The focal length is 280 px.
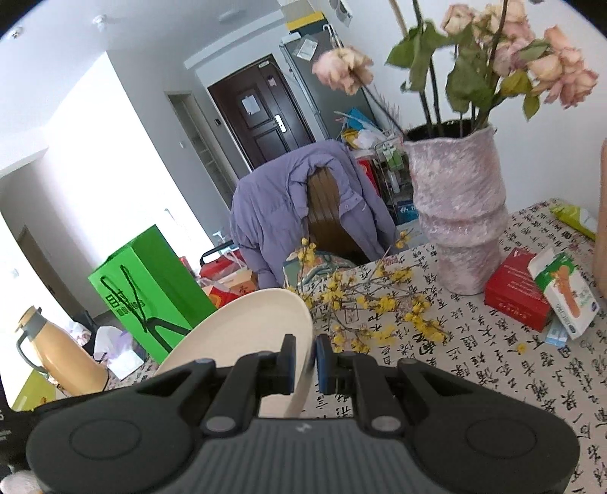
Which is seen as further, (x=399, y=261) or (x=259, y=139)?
(x=259, y=139)

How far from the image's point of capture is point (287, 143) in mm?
4415

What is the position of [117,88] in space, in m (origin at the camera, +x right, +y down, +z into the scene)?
(-1.868, -1.855, 1.884)

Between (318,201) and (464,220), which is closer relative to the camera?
(464,220)

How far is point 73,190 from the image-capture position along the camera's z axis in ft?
8.098

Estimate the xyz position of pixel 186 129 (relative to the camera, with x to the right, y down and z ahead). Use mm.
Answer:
(-1523, -1883, 3077)

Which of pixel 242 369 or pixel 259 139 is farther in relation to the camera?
pixel 259 139

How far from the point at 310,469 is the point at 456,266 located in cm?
40.7

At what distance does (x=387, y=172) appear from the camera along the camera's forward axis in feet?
5.882

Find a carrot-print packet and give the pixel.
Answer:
[565, 289]

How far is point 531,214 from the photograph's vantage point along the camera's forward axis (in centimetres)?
45.0

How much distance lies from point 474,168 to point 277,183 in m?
0.876

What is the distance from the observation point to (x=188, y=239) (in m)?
2.884

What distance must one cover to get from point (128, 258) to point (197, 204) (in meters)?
2.668

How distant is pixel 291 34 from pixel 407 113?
170.5 cm

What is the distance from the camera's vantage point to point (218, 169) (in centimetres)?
374.6

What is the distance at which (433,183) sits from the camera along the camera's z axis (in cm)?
31.1

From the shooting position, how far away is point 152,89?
239.8 cm
